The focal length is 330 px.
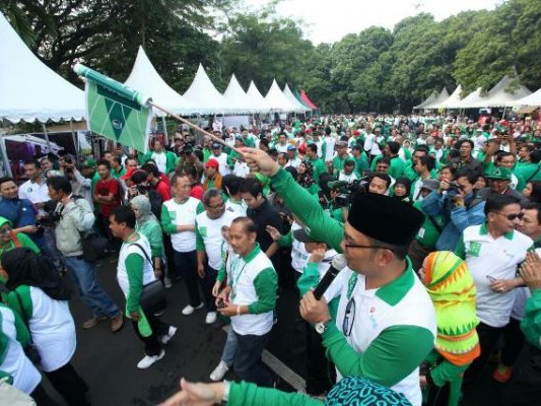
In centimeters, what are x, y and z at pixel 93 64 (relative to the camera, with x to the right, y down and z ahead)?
(-1123, -880, 2032)

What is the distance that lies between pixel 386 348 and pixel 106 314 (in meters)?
4.41

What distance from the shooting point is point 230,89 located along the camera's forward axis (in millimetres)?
20188

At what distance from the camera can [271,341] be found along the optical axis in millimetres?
4245

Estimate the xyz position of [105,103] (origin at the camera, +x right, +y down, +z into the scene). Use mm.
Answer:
(-1538, -928, 2975)

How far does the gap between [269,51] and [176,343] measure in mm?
39327

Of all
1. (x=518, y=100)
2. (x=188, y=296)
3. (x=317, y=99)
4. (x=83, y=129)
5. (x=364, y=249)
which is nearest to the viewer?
(x=364, y=249)

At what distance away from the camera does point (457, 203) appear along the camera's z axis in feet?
12.7

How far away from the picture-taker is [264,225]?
160 inches

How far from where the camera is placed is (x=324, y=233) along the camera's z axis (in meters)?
2.08

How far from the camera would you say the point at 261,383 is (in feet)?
10.2

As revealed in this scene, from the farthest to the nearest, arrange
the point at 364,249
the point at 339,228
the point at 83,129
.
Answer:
the point at 83,129 → the point at 339,228 → the point at 364,249

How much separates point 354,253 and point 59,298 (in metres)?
2.66

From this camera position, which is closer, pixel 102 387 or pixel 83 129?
pixel 102 387

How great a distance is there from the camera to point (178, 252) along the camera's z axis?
4538 millimetres

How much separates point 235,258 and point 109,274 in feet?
13.8

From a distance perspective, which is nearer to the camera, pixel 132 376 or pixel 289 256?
pixel 132 376

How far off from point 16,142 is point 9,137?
65 centimetres

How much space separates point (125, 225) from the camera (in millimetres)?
3278

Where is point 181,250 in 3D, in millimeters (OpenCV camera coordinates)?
(-1242, 655, 4485)

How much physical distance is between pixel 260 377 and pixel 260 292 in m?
0.91

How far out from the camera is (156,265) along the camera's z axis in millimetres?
4237

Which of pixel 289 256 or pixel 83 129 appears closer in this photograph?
pixel 289 256
